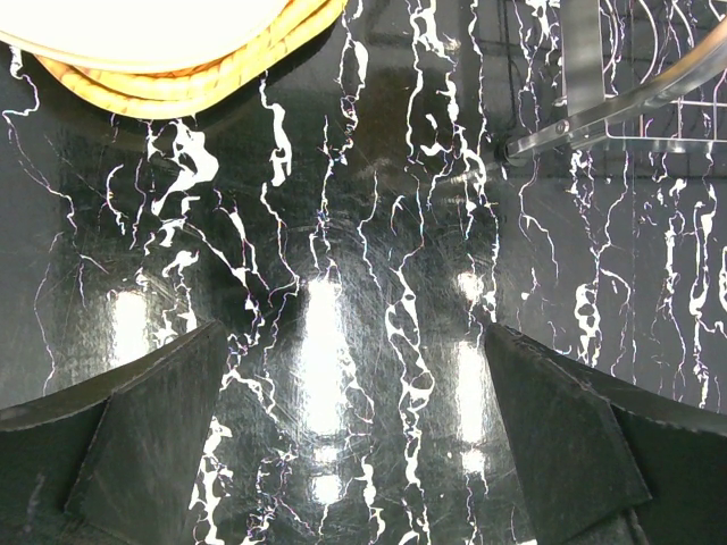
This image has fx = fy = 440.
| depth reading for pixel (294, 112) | 28.7 cm. |
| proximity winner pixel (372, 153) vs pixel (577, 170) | Pixel (372, 153). |
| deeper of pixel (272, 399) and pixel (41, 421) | Pixel (272, 399). |
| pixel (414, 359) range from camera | 31.5 cm. |
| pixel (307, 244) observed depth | 29.0 cm. |
